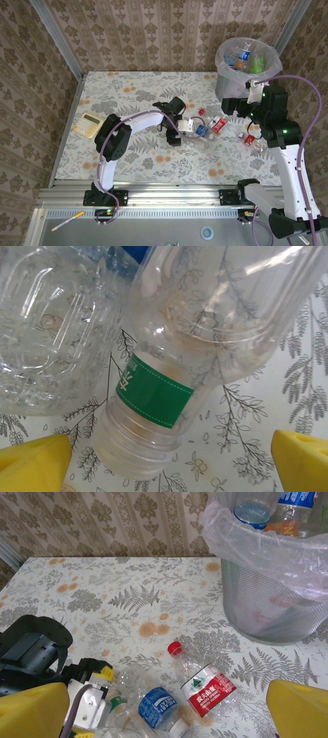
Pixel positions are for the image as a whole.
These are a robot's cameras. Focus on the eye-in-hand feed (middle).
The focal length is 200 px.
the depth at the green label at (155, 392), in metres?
Approximately 0.076 m.
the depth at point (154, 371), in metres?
Approximately 0.075 m.
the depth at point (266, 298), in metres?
Approximately 0.114 m.
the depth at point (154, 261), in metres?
Approximately 0.116 m.
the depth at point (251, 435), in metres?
Approximately 0.122 m.
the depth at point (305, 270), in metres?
Approximately 0.112 m.
